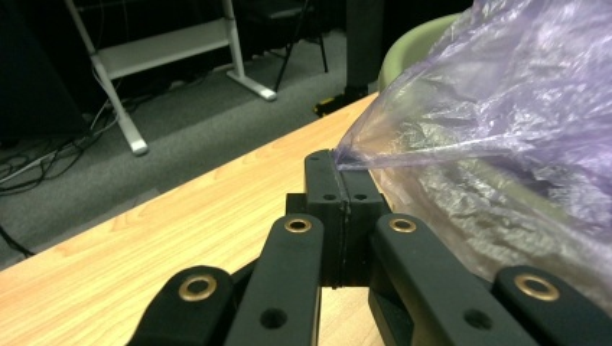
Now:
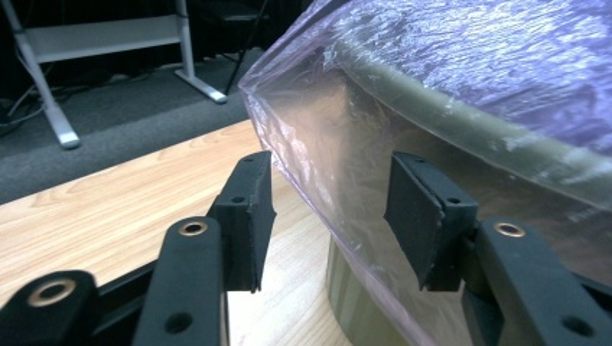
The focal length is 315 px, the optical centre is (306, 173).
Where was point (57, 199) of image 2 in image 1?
[130, 223]
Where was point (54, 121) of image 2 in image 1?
[126, 131]
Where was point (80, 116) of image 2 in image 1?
[146, 124]
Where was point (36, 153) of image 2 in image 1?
[114, 161]
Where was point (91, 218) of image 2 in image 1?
[159, 241]
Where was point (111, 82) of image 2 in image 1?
[171, 89]
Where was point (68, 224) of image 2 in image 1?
[141, 247]
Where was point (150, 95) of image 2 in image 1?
[206, 99]
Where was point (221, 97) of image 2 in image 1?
[271, 94]
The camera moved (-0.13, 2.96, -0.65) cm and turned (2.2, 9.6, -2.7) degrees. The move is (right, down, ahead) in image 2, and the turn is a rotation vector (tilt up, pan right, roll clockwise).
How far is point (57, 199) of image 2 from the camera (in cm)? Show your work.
Match in image 1: (130, 223)
Lens distortion: small
Without the rotation = (130, 223) rotated by (-2.2, -9.6, 2.7) degrees = (48, 232)
Disparity in y = 232 - 199 = 33 px
Pixels from centre = 232 - 173 = 59 px
Depth = (focal length · move down - pixels from centre · move ahead) / disparity = (315 · 2.96 - 59 · (-0.65)) / 33 = (932.4 - (-38.35)) / 33 = 970.75 / 33 = 29.4 cm
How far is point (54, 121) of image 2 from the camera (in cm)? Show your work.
Match in image 1: (126, 131)
Lens distortion: small
Without the rotation = (126, 131) rotated by (-2.2, -9.6, 2.7) degrees = (51, 128)
Disparity in y = 128 - 121 = 7 px, too small to triangulate
Estimated depth ≈ 141.2 cm
